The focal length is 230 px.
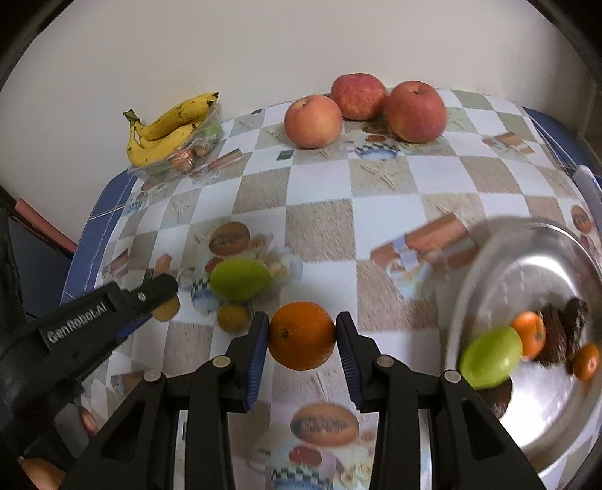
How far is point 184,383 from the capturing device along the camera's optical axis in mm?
68

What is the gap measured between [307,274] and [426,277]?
101 millimetres

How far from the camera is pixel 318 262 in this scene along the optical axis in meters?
0.20

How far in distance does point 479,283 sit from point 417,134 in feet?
0.57

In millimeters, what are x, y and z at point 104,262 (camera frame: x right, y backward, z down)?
(-367, -319, 6)

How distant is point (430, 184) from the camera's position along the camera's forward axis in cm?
19.3

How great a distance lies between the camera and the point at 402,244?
183 mm

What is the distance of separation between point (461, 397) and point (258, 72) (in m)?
0.45

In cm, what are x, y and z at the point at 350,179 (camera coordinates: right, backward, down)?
(5.2, -22.2, -8.1)

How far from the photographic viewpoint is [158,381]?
0.06 metres

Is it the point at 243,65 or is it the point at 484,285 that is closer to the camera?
the point at 484,285

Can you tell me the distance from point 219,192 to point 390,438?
0.30m

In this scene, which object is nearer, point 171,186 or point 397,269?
point 397,269

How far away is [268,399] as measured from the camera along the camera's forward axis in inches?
6.40

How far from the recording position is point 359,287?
0.18 metres

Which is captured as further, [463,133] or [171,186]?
[171,186]

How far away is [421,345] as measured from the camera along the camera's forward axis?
0.15m
